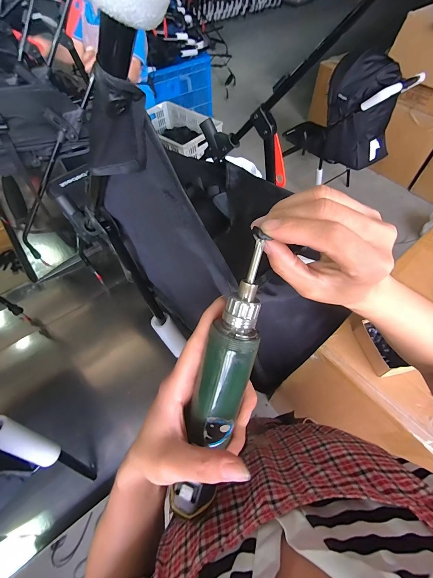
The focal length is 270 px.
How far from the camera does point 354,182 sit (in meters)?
2.380

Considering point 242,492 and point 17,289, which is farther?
point 17,289

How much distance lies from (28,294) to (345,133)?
200.0 cm

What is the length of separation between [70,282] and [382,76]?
75.74 inches

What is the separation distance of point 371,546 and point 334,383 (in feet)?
1.860

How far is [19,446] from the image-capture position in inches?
18.31

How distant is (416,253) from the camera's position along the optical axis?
829mm

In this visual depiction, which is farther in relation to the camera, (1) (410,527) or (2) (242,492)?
(2) (242,492)

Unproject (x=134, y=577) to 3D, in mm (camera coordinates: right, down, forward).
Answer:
(-84, 293, 272)

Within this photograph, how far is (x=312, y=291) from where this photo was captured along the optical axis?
0.207 m

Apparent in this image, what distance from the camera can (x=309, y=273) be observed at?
201mm

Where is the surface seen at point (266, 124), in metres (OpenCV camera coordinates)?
(0.096, -0.319, 0.518)

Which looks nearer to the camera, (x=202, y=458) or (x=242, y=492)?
(x=202, y=458)

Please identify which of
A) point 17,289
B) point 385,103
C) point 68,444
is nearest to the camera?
point 68,444

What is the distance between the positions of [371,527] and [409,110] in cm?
273.3

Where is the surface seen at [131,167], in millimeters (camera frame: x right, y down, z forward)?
(-73, -103, 228)

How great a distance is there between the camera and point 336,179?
2358mm

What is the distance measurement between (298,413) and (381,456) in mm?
820

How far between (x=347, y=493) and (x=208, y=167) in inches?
27.09

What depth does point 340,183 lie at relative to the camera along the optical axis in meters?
2.346

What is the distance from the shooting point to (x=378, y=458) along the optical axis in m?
0.255

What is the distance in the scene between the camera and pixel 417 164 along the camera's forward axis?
7.329 feet

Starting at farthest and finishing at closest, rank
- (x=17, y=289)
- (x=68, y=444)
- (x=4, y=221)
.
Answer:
(x=4, y=221)
(x=17, y=289)
(x=68, y=444)
